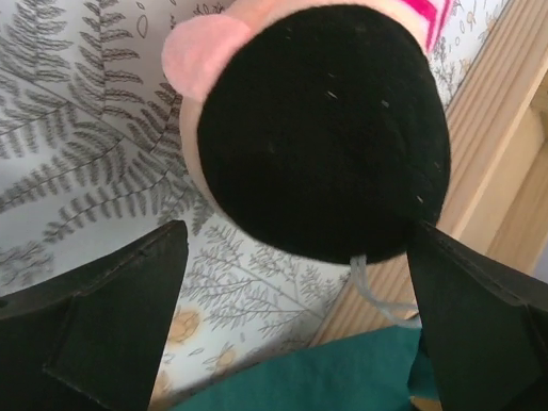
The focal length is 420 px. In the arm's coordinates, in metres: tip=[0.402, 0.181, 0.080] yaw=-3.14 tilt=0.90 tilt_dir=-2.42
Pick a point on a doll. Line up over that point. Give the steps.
Doll: at (315, 133)
Going straight down, the gripper lands at: (296, 228)
Offset right in the image ≈ -0.008 m, ignoring height (the point only appears right of the landing spot because of the viewpoint)
Offset up in the image ≈ 0.039 m
Image right, in the arm's axes = (cos(yaw), sin(yaw)) = (cos(-3.14), sin(-3.14)) = (-1.000, -0.002)
Image up, in the arm's axes = (-sin(yaw), cos(yaw)) = (0.002, -1.000)
Move = offset right * image right + offset up * image up = -0.008 * (-1.000, -0.002) + 0.039 * (0.002, -1.000) = (0.008, -0.039) m
Goal = tip + move = (0.402, 0.181) + (0.008, -0.039) = (0.410, 0.142) m
Distance to move = sqrt(0.008^2 + (-0.039)^2) = 0.040 m
Lined up to begin with (within 0.02 m)? 0.040 >= 0.02, so no
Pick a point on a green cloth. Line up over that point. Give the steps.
Green cloth: at (353, 380)
Going straight down, the gripper lands at: (296, 228)
Offset right in the image ≈ 0.067 m
Offset up in the image ≈ -0.132 m
Image right, in the arm's axes = (cos(yaw), sin(yaw)) = (cos(-3.14), sin(-3.14)) = (-1.000, -0.002)
Image up, in the arm's axes = (-sin(yaw), cos(yaw)) = (0.002, -1.000)
Move = offset right * image right + offset up * image up = 0.067 * (-1.000, -0.002) + (-0.132) * (0.002, -1.000) = (-0.067, 0.132) m
Goal = tip + move = (0.402, 0.181) + (-0.067, 0.132) = (0.335, 0.313) m
Distance to move = sqrt((-0.067)^2 + 0.132^2) = 0.148 m
Lined up to begin with (within 0.02 m)? 0.148 >= 0.02, so no
